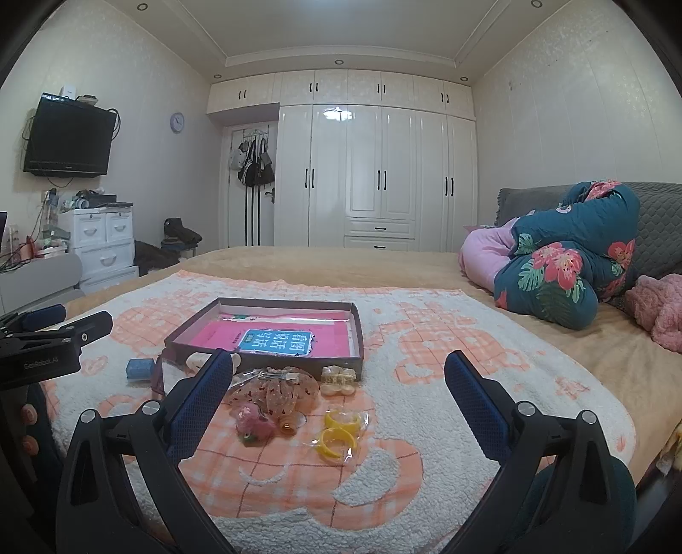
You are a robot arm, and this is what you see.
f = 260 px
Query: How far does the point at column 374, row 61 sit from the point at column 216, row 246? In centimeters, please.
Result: approx 317.6 cm
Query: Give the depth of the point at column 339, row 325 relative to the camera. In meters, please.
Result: I'd say 0.522 m.
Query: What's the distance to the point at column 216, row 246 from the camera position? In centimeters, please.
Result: Somewhere near 337.8 cm.
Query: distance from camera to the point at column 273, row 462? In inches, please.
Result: 7.4 in.
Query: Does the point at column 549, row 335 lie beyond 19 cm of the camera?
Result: Yep.
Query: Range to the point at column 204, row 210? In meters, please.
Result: Roughly 2.982 m from the viewpoint.
